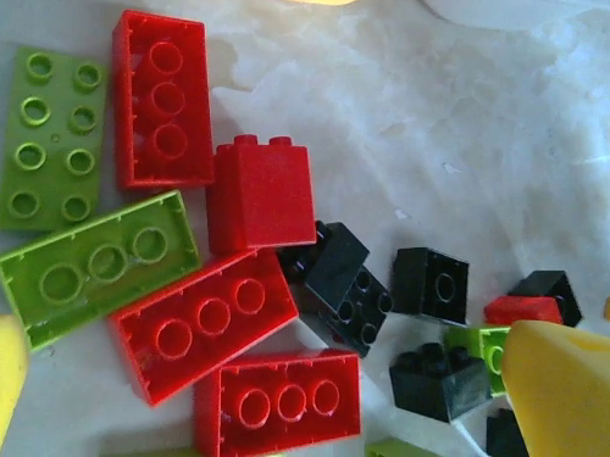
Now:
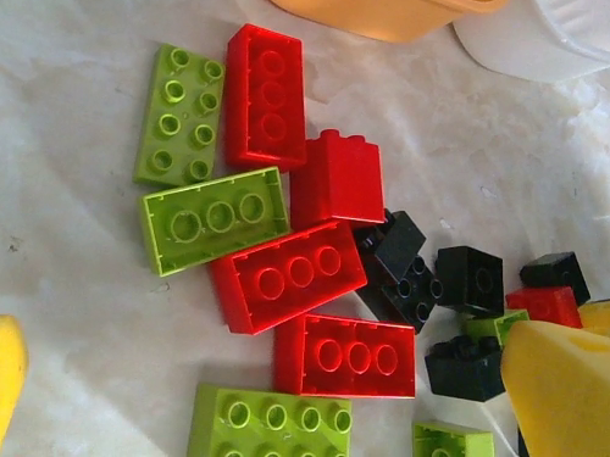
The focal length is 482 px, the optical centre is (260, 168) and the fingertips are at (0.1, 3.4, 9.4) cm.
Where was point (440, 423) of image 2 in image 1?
[397, 445]
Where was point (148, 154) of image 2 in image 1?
[3, 199]
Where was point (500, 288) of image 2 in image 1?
[463, 296]
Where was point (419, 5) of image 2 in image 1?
out of view
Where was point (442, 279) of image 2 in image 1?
[397, 287]
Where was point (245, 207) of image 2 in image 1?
[141, 246]
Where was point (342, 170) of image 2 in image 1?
[259, 187]
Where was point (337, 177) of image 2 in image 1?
[252, 197]
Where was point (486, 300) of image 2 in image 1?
[447, 310]
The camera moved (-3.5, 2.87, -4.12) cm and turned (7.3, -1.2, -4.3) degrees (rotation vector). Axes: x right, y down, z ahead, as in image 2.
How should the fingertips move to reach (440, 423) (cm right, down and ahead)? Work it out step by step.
Same point in image 1: (397, 445)
Lens distortion: small
Corrected for the turn = (397, 445) rotated by (-7.3, 1.2, 4.3) degrees = (395, 547)
Shift in y = 547 - 423 = 124 px
Pixels from centre = 547 - 168 = 379 px
Depth = (focal length × move down - pixels from centre × move ahead) / shift = (482 × 2.87 - 379 × (-4.12)) / 124 = (1383.34 - (-1561.48)) / 124 = 2944.82 / 124 = 23.7 cm
Right of the camera ≈ 9.0 cm
Down from the camera ≈ 12.7 cm
From the fingertips = (right, down, depth) - fingertips = (9.0, 12.7, 23.7) - (0.1, 3.4, 9.4) = (8.9, 9.3, 14.3) cm
If I closed now, would that point be between the fingertips? no
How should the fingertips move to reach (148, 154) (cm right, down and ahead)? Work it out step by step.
Same point in image 1: (3, 199)
Lens distortion: small
Corrected for the turn = (3, 199) rotated by (-7.3, 1.2, 4.3) degrees = (8, 242)
Shift in x = 8 - 148 = -140 px
Pixels from centre = 8 - 260 = -252 px
Depth = (focal length × move right - pixels from centre × move ahead) / shift = (482 × (-3.5) - (-252) × (-4.12)) / (-140) = (-1687 - 1038.24) / (-140) = -2725.24 / (-140) = 19.5 cm
Right of the camera = (x - centre x) × depth / focal length = (148 - 260) × 19.5 / 482 = -4.5 cm
Down from the camera = (y - centre y) × depth / focal length = (154 - 168) × 19.5 / 482 = -0.6 cm
From the fingertips = (right, down, depth) - fingertips = (-4.5, -0.6, 19.5) - (0.1, 3.4, 9.4) = (-4.6, -4.0, 10.1) cm
If I closed now, would that point be between the fingertips? no
